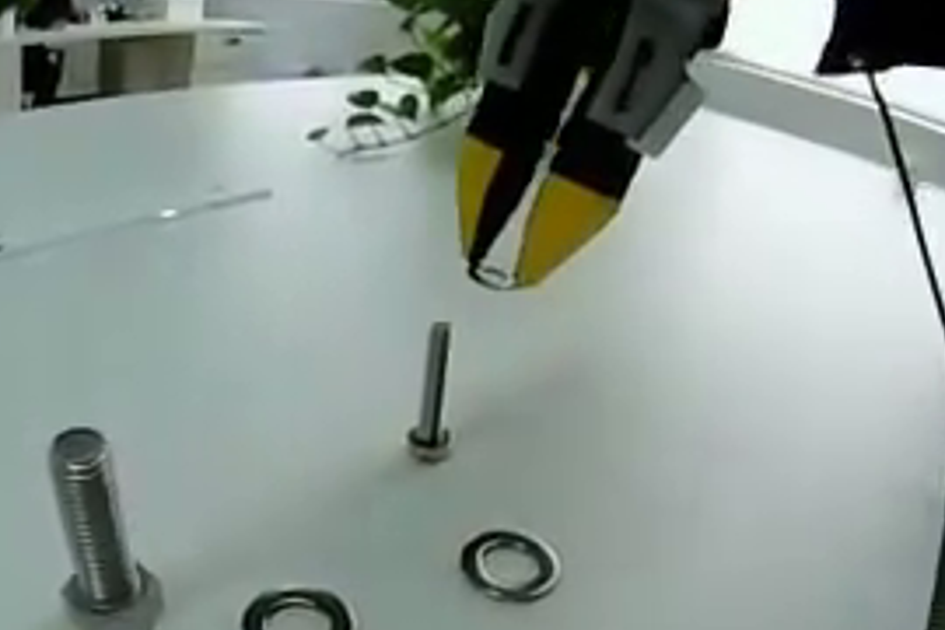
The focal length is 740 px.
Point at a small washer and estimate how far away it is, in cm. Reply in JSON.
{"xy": [484, 544], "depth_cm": 27.5}
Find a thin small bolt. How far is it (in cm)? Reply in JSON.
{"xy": [432, 439], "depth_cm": 31.5}
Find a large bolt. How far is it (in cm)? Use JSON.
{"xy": [113, 593], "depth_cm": 20.3}
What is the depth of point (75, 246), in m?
0.490
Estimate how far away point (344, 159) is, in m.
0.808
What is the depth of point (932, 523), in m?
0.318
